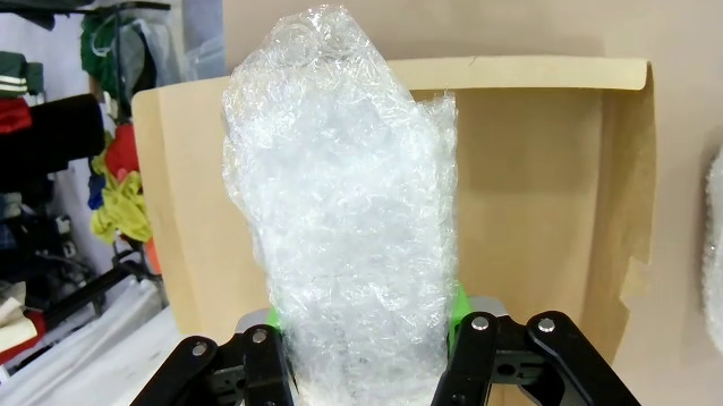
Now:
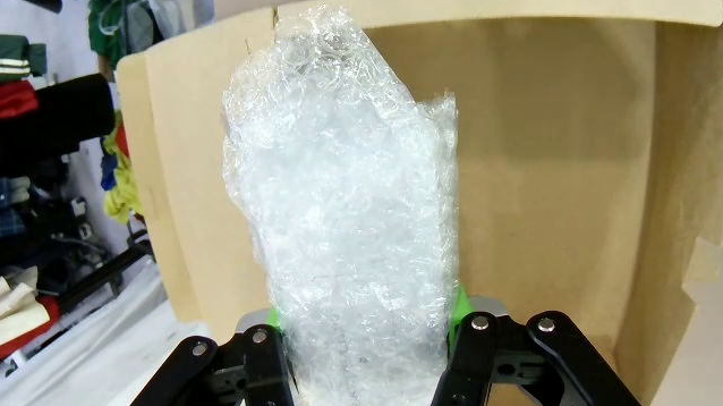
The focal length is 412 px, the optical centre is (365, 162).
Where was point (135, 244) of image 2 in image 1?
[120, 264]
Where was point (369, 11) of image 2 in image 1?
hidden
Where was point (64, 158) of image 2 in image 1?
[50, 176]
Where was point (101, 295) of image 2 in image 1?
[83, 314]
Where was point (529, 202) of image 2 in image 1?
[492, 228]
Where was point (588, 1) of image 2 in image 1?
[532, 75]
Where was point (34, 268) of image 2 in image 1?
[23, 283]
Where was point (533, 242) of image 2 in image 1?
[496, 262]
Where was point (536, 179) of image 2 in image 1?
[498, 209]
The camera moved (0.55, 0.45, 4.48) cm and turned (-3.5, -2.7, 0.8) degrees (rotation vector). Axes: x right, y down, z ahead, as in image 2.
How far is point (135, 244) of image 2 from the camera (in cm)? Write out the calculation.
In image 1: (120, 264)
Lens distortion: too large to triangulate
Estimated depth ≈ 155.1 cm
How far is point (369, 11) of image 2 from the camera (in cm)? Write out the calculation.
In image 1: hidden, so can't triangulate
Estimated depth ≈ 14.6 cm
